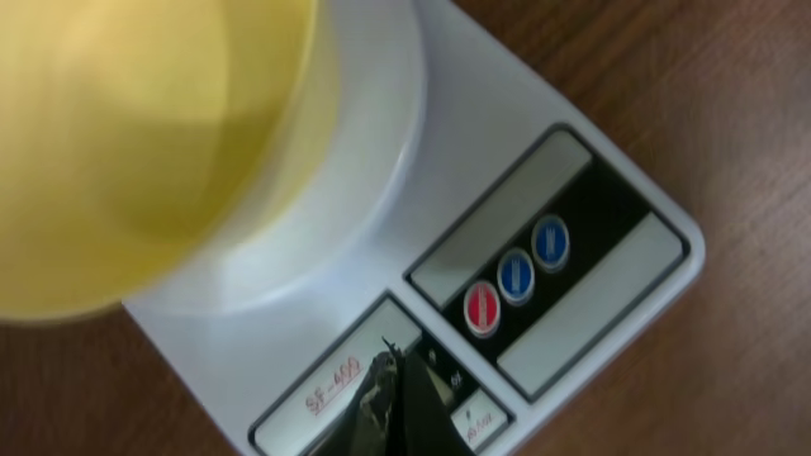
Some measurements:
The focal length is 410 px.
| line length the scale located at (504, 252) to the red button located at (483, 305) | 17 millimeters. |
